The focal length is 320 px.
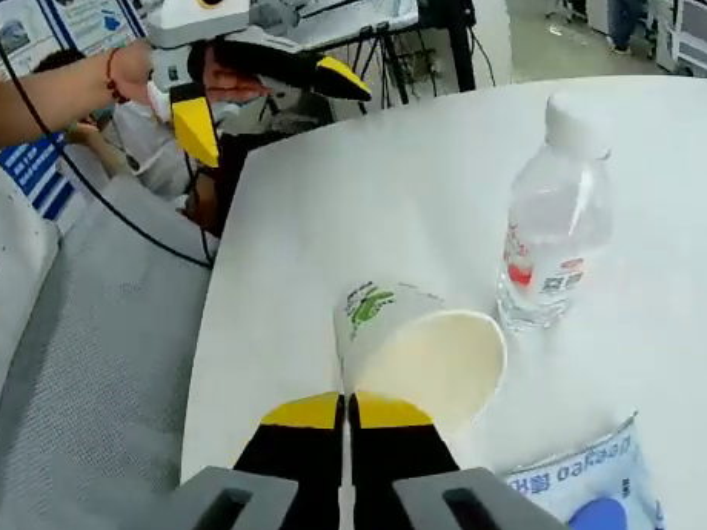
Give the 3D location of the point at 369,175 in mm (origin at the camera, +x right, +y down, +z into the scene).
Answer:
(20, -108, 382)

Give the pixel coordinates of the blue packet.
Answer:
[595,506]

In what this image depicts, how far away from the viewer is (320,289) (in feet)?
0.991

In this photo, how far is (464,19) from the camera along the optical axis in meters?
0.414

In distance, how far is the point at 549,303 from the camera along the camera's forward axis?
0.169 metres

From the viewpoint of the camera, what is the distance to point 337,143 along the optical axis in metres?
0.448

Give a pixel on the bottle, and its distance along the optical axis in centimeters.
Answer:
(554, 229), 13.0 centimeters

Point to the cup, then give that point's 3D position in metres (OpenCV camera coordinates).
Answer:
(424, 349), at (0.026, 0.031, 0.114)

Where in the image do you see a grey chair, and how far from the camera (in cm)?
(100,349), 22.8 cm

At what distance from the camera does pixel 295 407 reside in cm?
9.5

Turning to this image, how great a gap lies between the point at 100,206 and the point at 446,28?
1.958ft

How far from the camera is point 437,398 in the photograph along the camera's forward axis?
121 mm

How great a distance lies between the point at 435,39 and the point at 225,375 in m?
2.022

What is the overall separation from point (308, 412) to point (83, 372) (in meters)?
0.262

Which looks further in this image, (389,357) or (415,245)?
(415,245)

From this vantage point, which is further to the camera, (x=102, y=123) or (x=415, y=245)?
(x=102, y=123)

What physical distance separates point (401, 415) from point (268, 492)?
0.160 feet

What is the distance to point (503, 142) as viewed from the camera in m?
0.356

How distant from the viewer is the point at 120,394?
0.229 m

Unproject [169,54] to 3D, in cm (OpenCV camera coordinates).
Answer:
(-13.0, -14.9, 16.7)

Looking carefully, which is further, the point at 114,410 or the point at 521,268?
the point at 114,410
